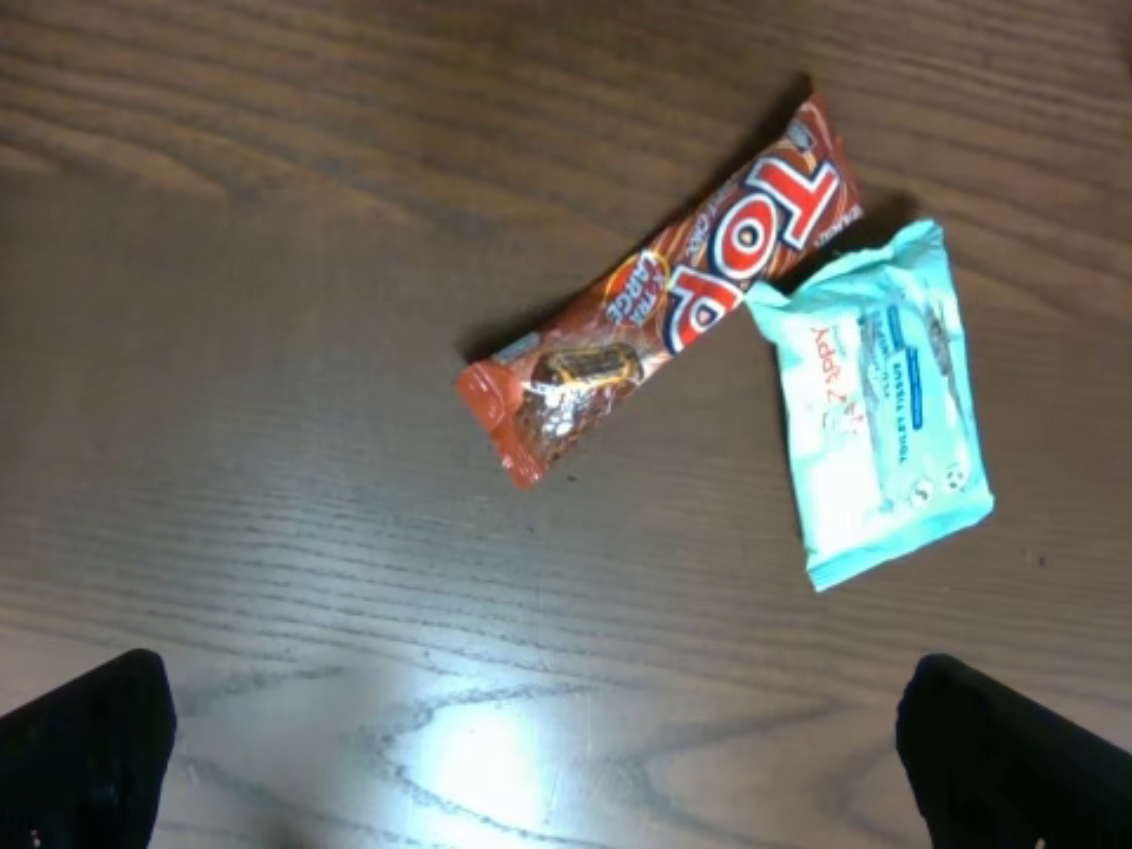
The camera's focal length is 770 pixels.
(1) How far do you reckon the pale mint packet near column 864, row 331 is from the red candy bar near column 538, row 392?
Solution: Around 121 millimetres.
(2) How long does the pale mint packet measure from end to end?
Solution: Around 121 millimetres.
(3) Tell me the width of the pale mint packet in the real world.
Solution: Around 70 millimetres.
